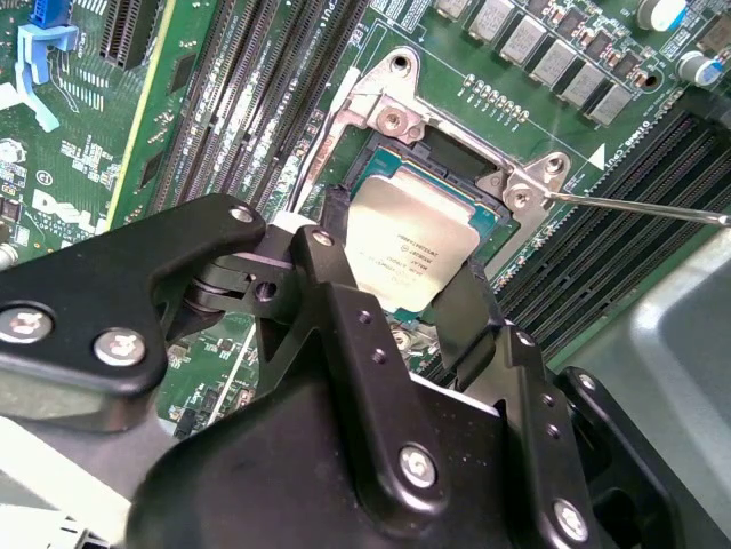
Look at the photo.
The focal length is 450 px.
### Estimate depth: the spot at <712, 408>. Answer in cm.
13.2

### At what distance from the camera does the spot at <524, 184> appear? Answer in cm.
13.8

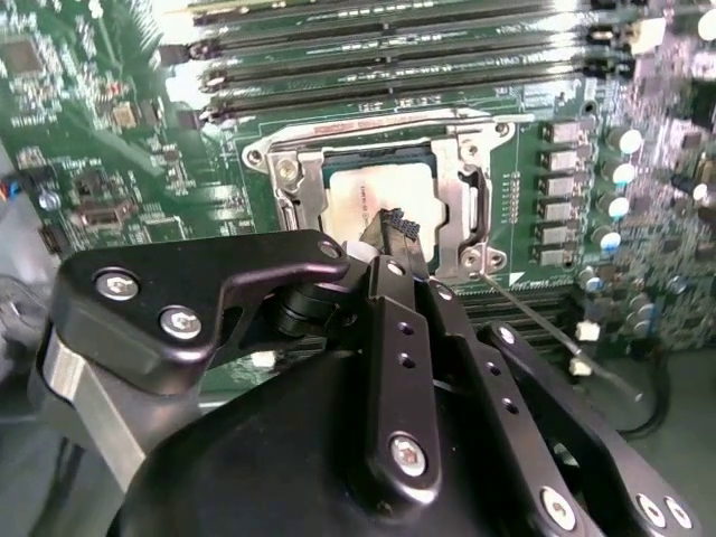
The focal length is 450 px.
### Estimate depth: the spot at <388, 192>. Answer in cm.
16.9

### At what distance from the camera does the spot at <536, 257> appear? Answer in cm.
18.9

